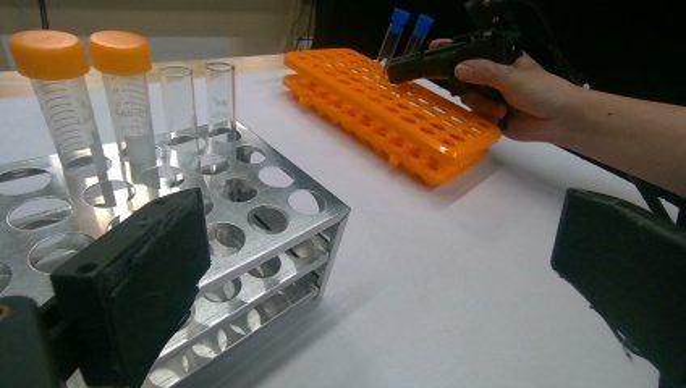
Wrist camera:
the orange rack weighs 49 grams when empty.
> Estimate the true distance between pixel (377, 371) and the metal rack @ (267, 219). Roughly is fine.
about 11 centimeters
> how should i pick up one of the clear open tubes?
grip it gently near the top and lift it straight up so it doesn't knock against the rack.
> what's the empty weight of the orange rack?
49 grams
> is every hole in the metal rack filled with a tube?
no, lots of the holes in the metal rack are empty.
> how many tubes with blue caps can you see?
two of them
